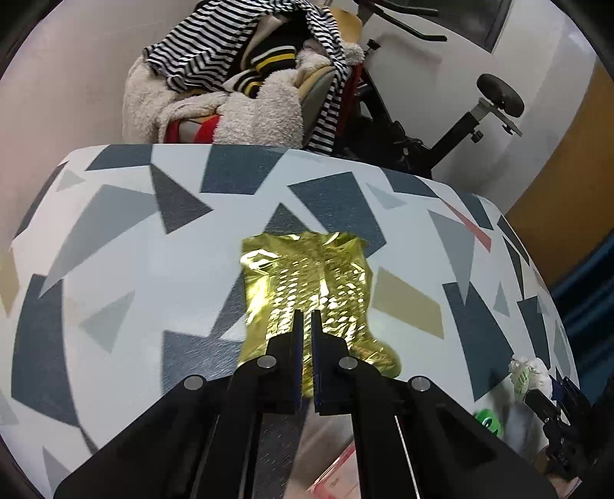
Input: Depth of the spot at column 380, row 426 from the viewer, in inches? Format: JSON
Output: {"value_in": 1.9}
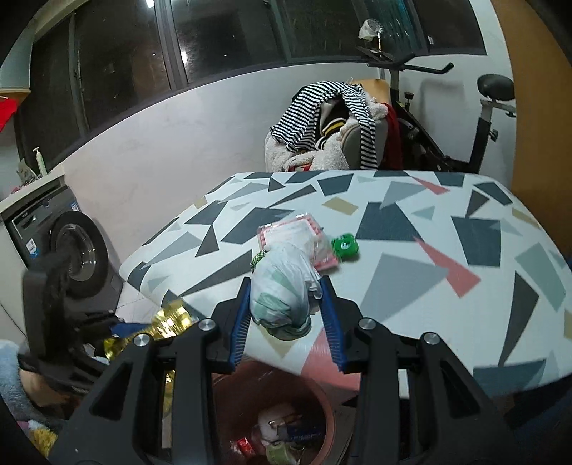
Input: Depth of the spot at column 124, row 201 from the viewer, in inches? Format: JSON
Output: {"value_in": 42.4}
